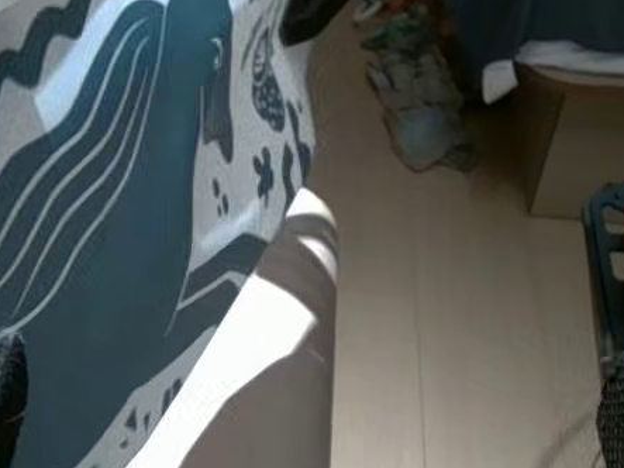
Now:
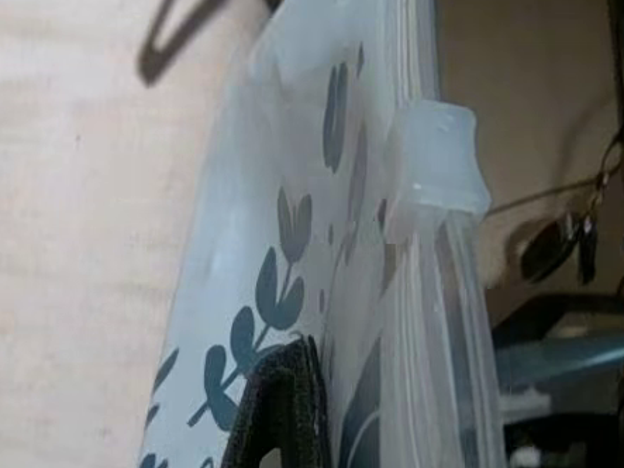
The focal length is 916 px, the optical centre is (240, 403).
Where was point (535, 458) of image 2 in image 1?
out of view
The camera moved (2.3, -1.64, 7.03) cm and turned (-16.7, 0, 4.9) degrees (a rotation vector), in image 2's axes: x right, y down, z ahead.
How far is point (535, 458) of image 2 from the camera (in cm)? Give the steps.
Match in image 1: out of view, so can't triangulate
Depth by eye ≈ 84.3 cm
